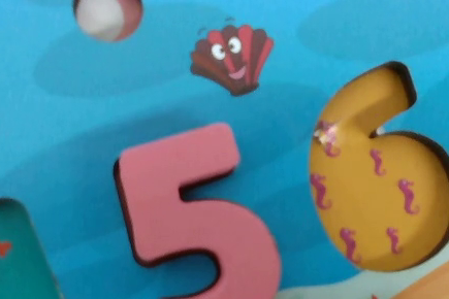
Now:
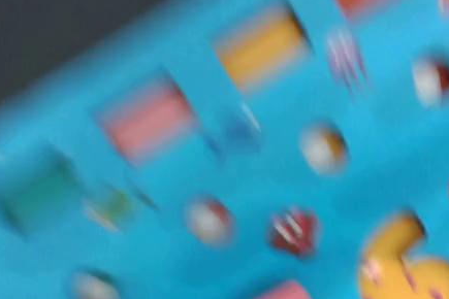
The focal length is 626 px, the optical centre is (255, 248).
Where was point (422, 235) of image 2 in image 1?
[407, 102]
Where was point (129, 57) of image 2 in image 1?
out of view
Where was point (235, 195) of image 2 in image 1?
out of view
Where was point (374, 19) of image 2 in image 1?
out of view
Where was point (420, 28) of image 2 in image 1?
out of view
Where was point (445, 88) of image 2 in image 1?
out of view
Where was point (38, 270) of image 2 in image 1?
out of view
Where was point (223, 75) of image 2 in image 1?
out of view
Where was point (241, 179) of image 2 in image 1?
out of view
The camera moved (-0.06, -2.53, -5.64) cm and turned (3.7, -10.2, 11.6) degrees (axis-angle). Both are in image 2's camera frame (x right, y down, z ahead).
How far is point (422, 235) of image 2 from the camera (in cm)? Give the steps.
In image 1: (407, 102)
Lens distortion: small
Without the rotation = (407, 102) rotated by (-3.7, 10.2, -11.6) degrees = (497, 97)
Parallax in y = 97 - 235 = -138 px
Pixels from centre = 97 - 248 = -151 px
Depth = (focal length * move down - pixels from centre * move ahead) / parallax = (626 * (-2.53) - (-151) * (-5.64)) / (-138) = (-1583.78 - 851.64) / (-138) = -2435.42 / (-138) = 17.6 cm
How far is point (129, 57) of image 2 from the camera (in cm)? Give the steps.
In image 1: out of view, so can't triangulate
Estimated depth: about 18.2 cm
